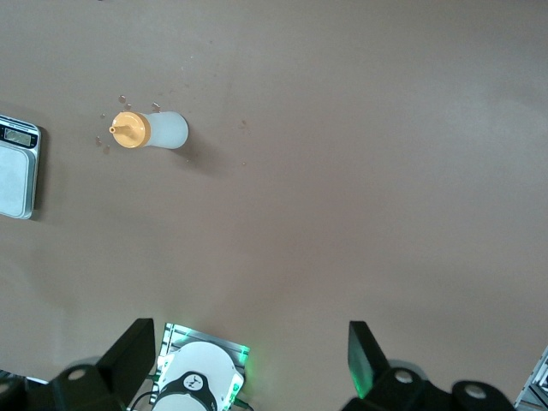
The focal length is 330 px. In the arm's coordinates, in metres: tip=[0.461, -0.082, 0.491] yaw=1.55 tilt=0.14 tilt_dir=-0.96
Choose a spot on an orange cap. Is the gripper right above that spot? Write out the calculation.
Orange cap: at (130, 128)
Spot straight below the gripper: (295, 188)
Error right in the picture ≈ -0.237 m
Error up in the picture ≈ 0.110 m
Picture right, in the arm's axes = (cos(yaw), sin(yaw)) = (cos(1.55), sin(1.55)) = (0.021, 1.000)
Picture up, in the arm's axes = (-sin(yaw), cos(yaw)) = (-1.000, 0.021)
Move = error right × picture right + error up × picture up = -0.237 × (0.021, 1.000) + 0.110 × (-1.000, 0.021) = (-0.115, -0.235) m
New position = tip + move = (0.461, -0.082) + (-0.115, -0.235) = (0.346, -0.317) m
Distance to move = √((-0.115)² + (-0.235)²) = 0.262 m
Lined up (within 0.02 m)? 0.262 ≥ 0.02, so no
